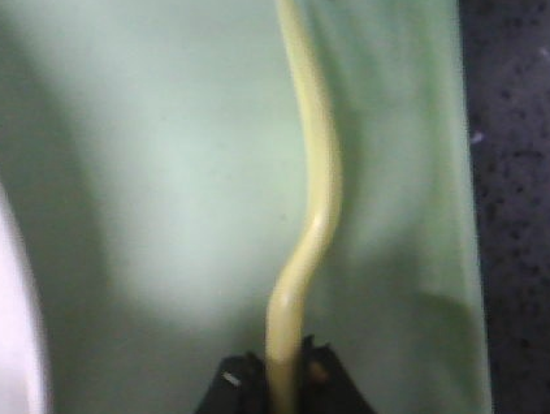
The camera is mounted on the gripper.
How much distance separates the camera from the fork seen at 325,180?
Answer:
The distance between the lens and the fork seen at 325,180 is 12.6cm.
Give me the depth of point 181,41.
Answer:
From the viewpoint of this photo, point 181,41 is 13.1cm away.
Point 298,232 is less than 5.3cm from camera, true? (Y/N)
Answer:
N
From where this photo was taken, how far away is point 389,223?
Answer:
The depth of point 389,223 is 12.8cm.
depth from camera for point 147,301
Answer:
Along the camera's viewing axis, point 147,301 is 12.9cm out.
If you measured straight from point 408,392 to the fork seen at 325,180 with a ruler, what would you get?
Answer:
Going straight from point 408,392 to the fork seen at 325,180 covers 4.5cm.
